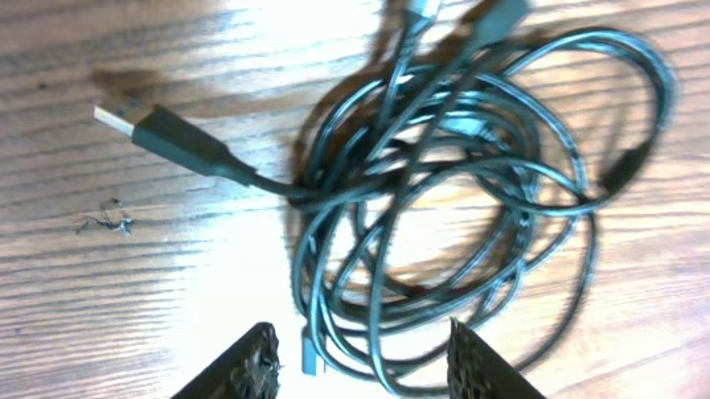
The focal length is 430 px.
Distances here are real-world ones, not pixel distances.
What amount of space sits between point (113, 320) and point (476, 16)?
18.7 centimetres

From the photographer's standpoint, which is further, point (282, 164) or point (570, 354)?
point (570, 354)

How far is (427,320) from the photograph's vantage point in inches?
8.28

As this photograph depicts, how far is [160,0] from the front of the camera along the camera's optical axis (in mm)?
128

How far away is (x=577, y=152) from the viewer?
187 millimetres

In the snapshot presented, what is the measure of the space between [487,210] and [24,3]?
18.4 cm

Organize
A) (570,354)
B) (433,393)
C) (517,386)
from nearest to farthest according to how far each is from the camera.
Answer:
(517,386) < (433,393) < (570,354)

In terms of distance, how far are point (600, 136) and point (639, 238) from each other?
0.280 feet

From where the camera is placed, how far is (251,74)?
0.473ft

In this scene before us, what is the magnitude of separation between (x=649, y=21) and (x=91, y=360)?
0.905ft

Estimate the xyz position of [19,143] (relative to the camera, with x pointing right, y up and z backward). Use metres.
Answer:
(-0.106, 0.018, -0.138)

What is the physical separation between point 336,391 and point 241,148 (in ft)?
0.506

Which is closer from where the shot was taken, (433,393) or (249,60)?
(249,60)

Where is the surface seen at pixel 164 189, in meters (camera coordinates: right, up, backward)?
(-0.069, 0.004, -0.157)

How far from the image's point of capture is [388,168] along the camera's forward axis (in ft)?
0.533

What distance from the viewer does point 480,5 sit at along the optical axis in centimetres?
15.2

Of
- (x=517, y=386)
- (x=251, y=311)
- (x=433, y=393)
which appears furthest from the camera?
(x=433, y=393)

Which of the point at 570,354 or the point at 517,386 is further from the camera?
the point at 570,354

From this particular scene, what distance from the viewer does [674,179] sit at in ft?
0.737

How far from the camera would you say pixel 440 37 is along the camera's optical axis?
154 mm

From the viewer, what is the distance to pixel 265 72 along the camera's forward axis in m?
0.145

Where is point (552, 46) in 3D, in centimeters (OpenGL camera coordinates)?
(7.5, 5.8, -16.0)

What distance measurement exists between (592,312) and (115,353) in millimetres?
267
